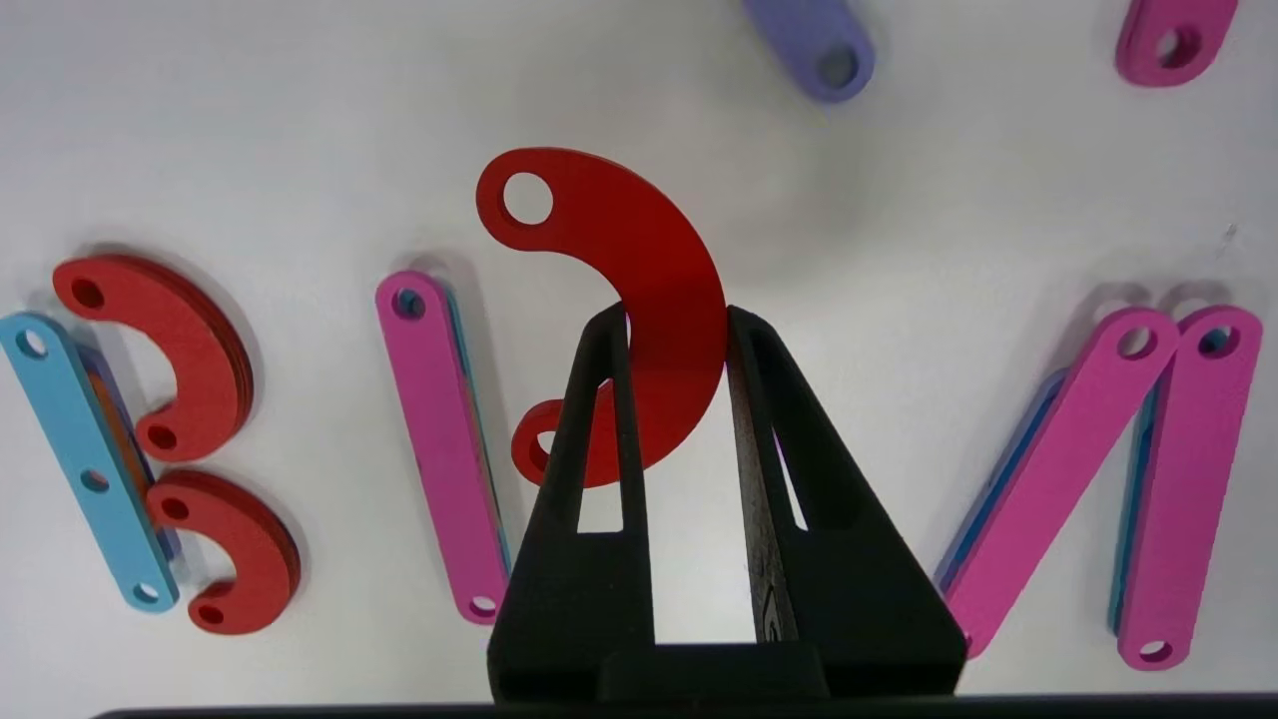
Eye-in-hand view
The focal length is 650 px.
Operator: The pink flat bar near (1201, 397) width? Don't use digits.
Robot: two centimetres
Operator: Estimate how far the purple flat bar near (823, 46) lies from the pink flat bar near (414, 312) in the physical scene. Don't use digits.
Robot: thirteen centimetres
